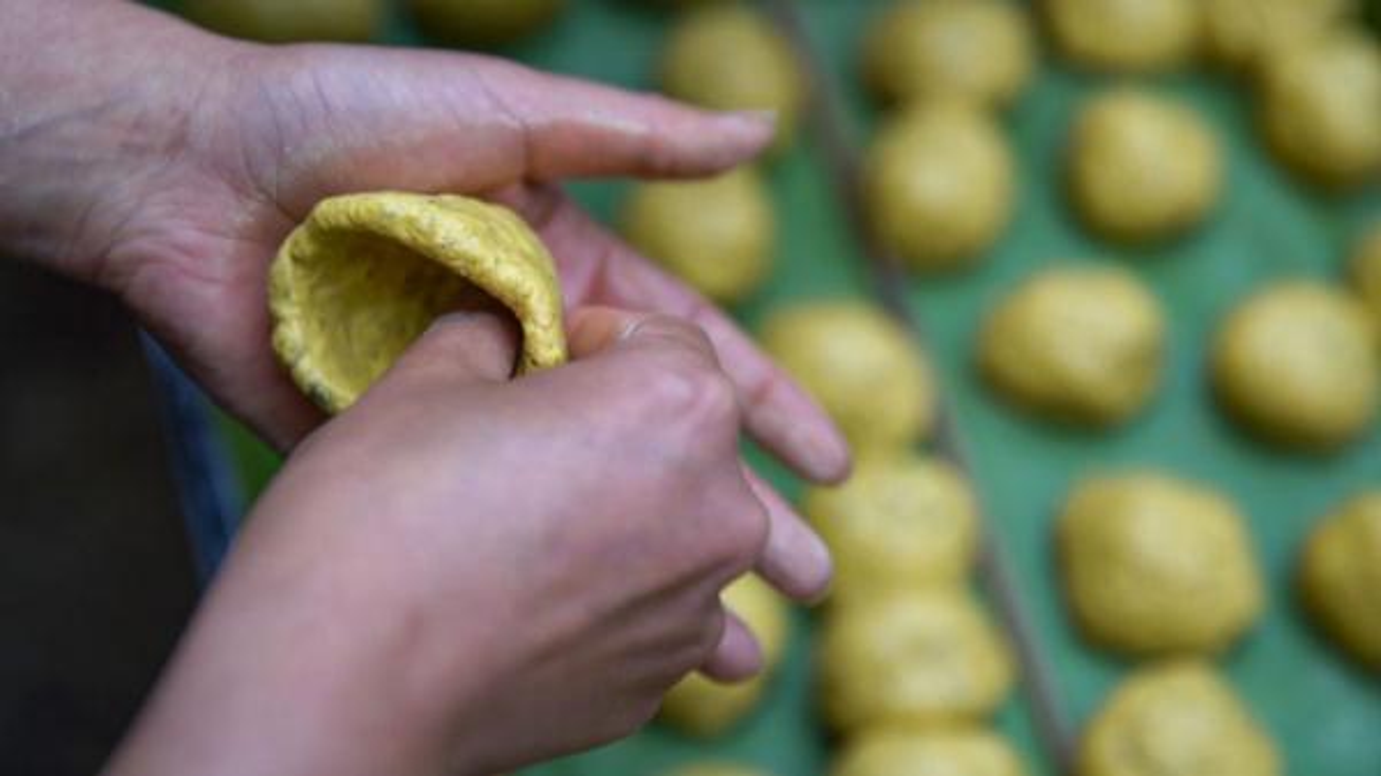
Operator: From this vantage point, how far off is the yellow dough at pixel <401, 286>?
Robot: 0.485 m.
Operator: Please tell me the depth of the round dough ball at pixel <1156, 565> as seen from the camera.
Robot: 0.651 m.
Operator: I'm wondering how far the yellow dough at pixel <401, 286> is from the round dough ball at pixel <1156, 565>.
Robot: 0.264 m.
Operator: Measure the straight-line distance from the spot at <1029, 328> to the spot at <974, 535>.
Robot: 0.064 m.
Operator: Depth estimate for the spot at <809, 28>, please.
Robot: 0.753 m.
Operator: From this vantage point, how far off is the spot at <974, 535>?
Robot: 0.673 m.
